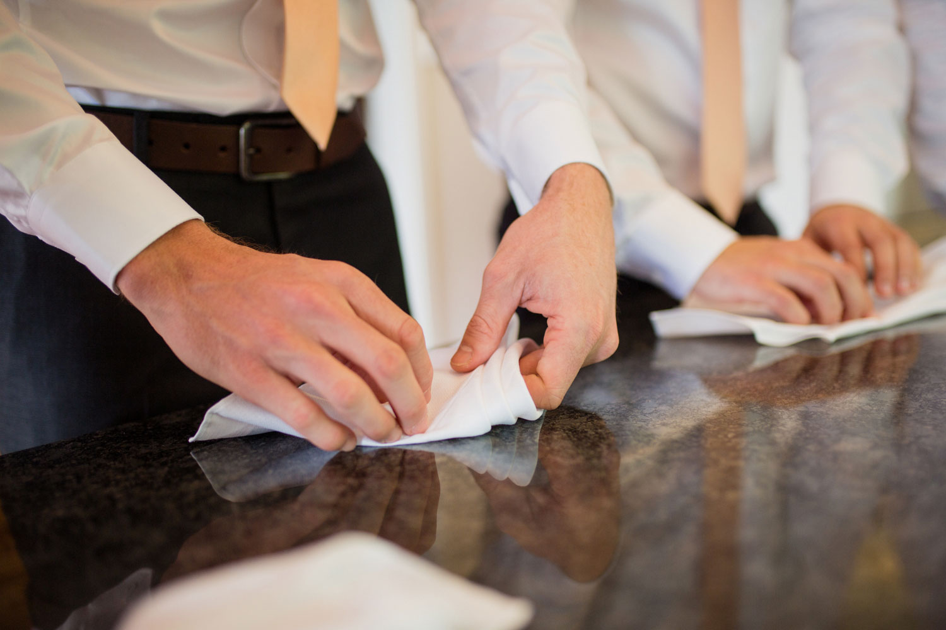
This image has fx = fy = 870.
- how much behind the belt buckle at (251, 150) is the spot at pixel (612, 63)
- 30.0 cm
- how much behind the spot at pixel (137, 230) is the spot at pixel (31, 394)
- 15.6 cm
- how much behind the folded white napkin at (446, 401) is the spot at pixel (20, 280)
- 10.1 cm
